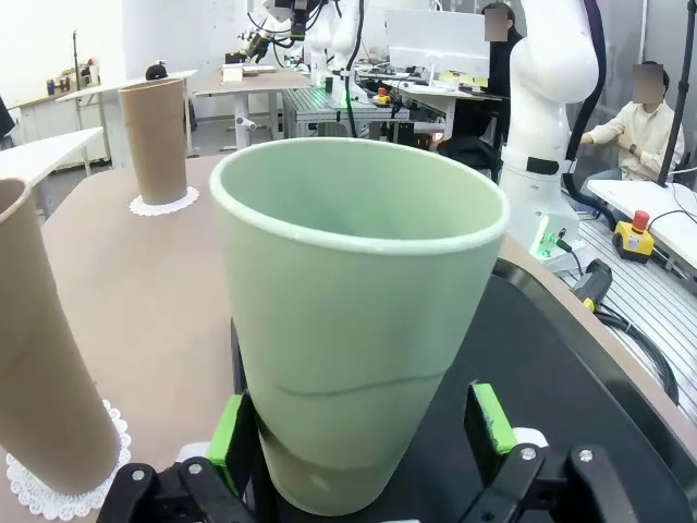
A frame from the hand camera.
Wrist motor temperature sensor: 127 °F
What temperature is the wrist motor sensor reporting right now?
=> The wrist motor sensor is reporting 127 °F.
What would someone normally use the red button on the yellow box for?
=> It is normally used as an emergency stop to shut a machine down quickly.
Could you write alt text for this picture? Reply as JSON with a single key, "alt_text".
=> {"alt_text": "A pale green cup between two black gripper fingers with green tips, with brown cups on lacy white coasters and a white robot arm in a lab behind."}
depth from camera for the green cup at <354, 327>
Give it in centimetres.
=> 9.0 cm
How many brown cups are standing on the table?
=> There are two brown cups on the table.
